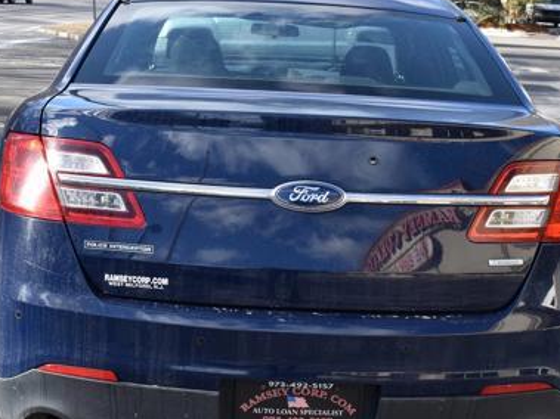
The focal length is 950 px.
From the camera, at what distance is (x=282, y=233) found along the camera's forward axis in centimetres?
259

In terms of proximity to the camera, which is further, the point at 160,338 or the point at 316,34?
the point at 316,34

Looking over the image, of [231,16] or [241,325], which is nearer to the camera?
[241,325]

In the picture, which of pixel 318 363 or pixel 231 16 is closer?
pixel 318 363

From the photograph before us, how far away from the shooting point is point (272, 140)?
2616 mm

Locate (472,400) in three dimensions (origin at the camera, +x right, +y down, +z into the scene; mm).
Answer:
(536, 534, 2643)

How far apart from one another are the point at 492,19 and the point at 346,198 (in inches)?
1763

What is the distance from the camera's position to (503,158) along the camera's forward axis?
8.83 ft

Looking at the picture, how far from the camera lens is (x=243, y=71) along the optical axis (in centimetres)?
342

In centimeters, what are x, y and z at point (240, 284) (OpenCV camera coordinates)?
(-11, 20, 260)

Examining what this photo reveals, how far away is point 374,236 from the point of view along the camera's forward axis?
8.53 ft

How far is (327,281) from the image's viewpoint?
260 centimetres

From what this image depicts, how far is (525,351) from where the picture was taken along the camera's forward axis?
2684 mm

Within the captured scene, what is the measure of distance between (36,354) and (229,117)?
34.2 inches

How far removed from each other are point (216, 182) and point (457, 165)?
0.67m

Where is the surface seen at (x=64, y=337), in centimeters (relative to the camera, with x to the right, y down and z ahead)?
(-60, 36, 266)

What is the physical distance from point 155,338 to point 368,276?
605 mm

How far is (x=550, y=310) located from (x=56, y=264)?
1.41 meters

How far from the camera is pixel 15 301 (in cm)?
273

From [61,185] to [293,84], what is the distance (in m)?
0.89

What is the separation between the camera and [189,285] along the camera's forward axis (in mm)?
2613
